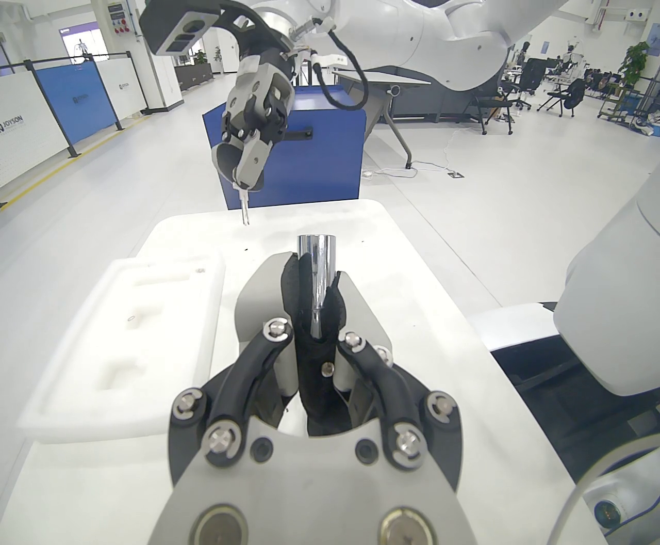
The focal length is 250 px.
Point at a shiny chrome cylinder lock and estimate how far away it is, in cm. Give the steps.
Position in the image: (315, 250)
Edge pixels: (316, 234), (316, 338)
Size in pixels = 338 − 234 = 104 px
Real size ≈ 4.9 cm
Distance = focal length × real size / size in pixels = 250 × 4.9 / 104 = 11.8 cm
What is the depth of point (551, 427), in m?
0.525
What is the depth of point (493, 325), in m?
0.677
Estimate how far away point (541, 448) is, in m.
0.246
